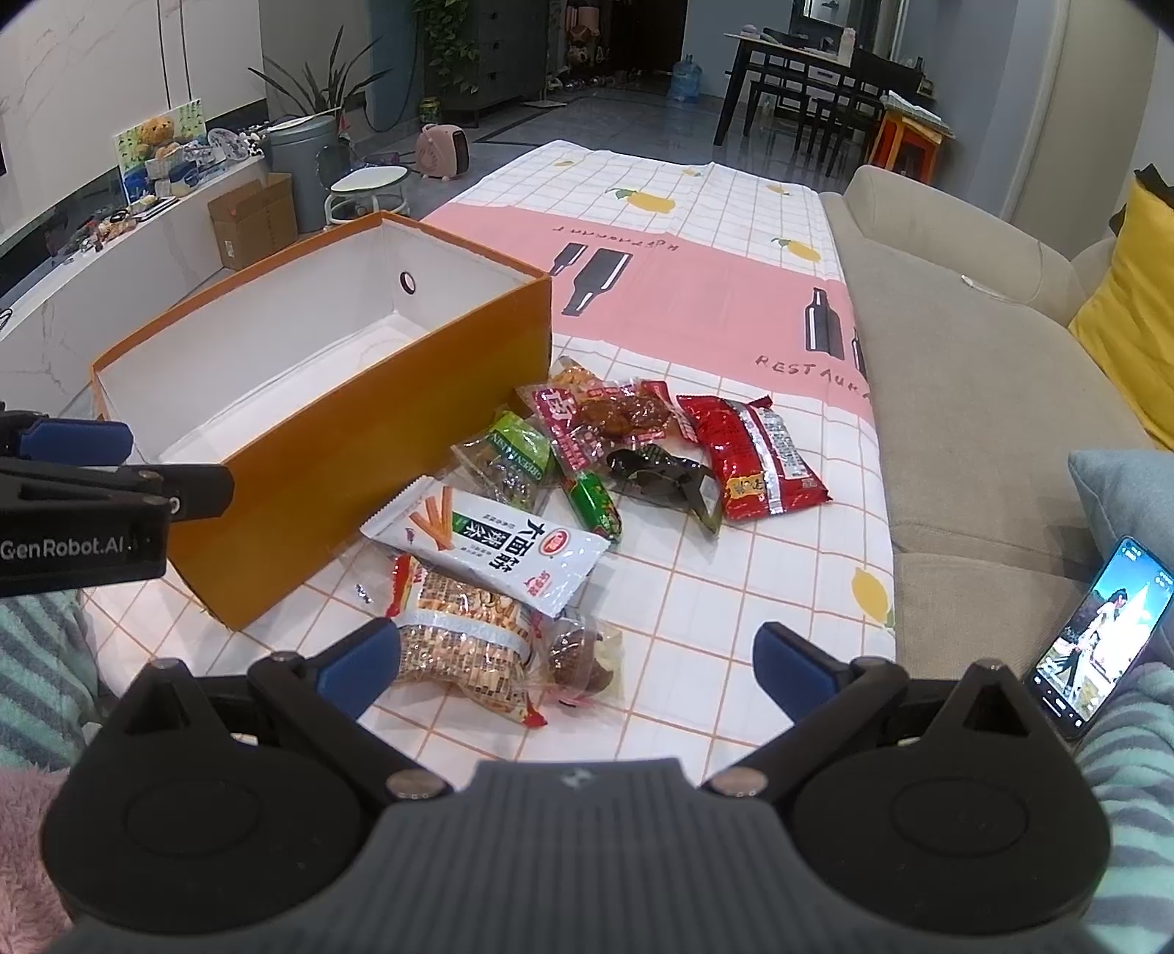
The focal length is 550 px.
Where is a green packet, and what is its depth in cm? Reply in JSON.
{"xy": [507, 459], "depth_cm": 34.4}
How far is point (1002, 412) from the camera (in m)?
0.49
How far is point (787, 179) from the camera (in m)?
2.40
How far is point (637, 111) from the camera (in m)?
3.16
